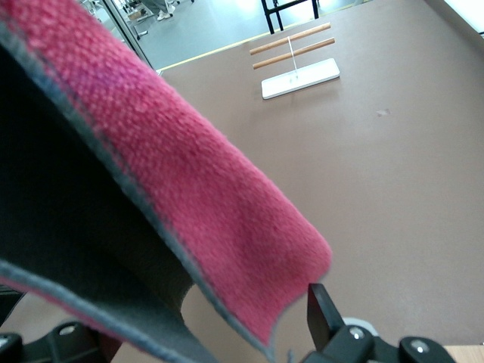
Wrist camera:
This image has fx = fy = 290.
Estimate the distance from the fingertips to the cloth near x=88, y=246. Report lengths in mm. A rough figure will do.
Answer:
75
